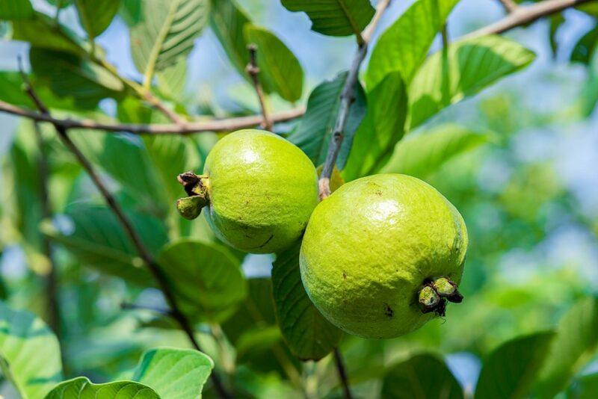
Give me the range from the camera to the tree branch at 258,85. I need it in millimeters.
444mm

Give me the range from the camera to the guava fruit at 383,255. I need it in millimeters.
342mm

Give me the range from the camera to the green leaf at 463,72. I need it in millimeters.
476mm

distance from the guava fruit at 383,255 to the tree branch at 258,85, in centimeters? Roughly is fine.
14cm

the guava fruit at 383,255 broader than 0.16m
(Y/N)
N

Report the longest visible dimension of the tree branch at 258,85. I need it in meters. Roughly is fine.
0.04m

